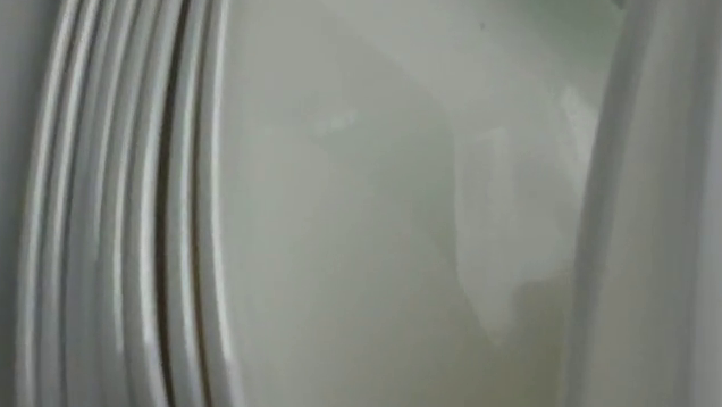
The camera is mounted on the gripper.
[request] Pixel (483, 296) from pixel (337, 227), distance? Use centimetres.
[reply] 6.0 cm
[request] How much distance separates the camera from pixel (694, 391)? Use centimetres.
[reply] 9.9 cm
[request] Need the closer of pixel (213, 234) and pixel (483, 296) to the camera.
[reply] pixel (213, 234)
